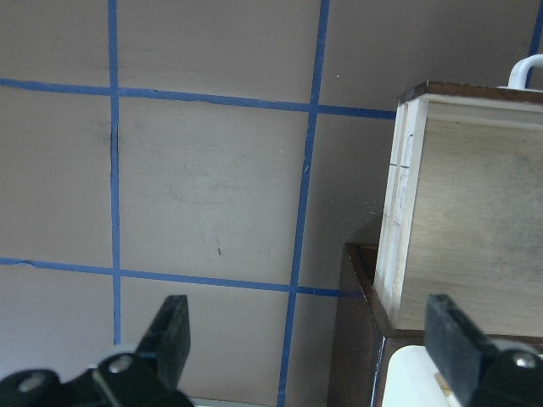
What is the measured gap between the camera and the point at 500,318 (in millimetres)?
386

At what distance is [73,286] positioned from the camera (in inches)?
21.18

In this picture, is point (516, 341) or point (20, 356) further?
point (20, 356)

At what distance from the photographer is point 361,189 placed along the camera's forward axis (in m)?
0.491

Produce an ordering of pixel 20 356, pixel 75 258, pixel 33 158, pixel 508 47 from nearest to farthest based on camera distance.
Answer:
pixel 508 47 → pixel 33 158 → pixel 75 258 → pixel 20 356

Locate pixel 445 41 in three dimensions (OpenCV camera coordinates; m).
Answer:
(0.188, -0.182, 0.447)

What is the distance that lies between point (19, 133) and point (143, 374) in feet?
1.654

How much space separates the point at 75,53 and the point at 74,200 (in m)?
0.179

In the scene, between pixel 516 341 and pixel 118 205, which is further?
pixel 118 205

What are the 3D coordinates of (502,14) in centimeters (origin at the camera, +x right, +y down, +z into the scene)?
(24.9, -20.9, 43.7)

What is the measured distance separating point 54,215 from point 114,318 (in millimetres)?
160

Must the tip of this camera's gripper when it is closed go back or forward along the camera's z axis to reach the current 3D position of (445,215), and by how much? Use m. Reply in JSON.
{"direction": "forward", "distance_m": 0.215}

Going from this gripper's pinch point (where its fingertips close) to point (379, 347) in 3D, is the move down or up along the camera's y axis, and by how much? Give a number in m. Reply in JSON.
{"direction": "down", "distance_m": 0.074}

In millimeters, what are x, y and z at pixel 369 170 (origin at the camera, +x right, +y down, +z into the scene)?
(111, -40, 485)

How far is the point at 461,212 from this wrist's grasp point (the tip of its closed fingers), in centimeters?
26.9

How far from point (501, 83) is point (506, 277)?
0.741 feet

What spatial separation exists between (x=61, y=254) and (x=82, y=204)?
0.079 metres

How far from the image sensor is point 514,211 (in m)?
0.371

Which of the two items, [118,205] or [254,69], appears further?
[118,205]

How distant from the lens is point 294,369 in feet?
1.828

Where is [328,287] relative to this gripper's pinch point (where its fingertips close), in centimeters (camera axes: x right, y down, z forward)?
(5.5, 7.3, 36.5)

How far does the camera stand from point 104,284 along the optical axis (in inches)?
21.08

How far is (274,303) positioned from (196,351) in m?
0.133

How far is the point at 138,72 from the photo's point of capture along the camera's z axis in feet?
1.527

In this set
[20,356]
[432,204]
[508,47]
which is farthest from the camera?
[20,356]

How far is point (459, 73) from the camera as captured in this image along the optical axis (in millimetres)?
454

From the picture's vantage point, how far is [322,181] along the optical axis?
0.490 meters
